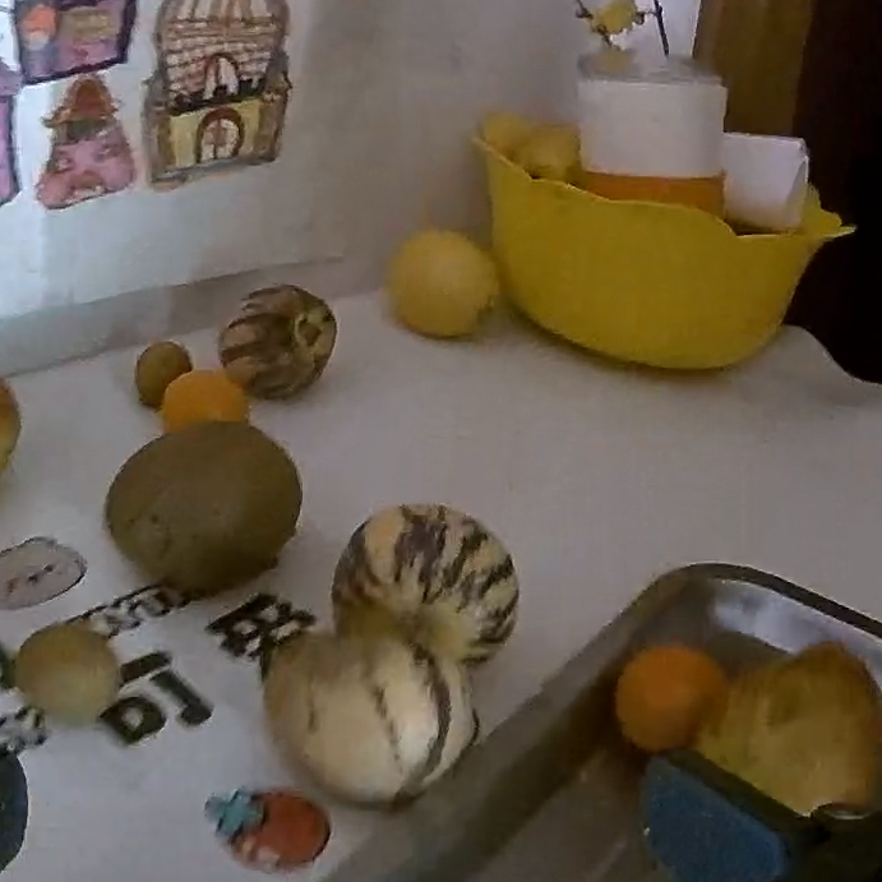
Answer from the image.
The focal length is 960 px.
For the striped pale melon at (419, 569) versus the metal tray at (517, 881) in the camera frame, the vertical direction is up.
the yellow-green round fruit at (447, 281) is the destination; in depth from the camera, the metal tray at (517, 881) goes farther
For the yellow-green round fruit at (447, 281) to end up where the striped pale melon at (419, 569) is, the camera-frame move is 1.4 inches left, 5.4 inches down and 8.5 inches back.
